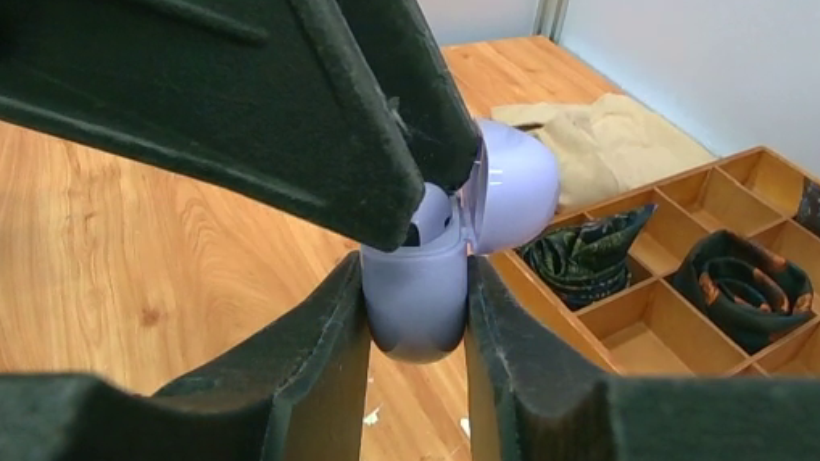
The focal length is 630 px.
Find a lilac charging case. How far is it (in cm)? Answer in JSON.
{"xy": [416, 284], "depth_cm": 11.1}
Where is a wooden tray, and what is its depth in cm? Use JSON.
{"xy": [646, 329], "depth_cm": 47.7}
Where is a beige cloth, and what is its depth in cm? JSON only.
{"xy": [614, 147], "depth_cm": 65.4}
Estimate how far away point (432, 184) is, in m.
0.124
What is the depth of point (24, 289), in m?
0.443
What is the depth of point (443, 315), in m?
0.114
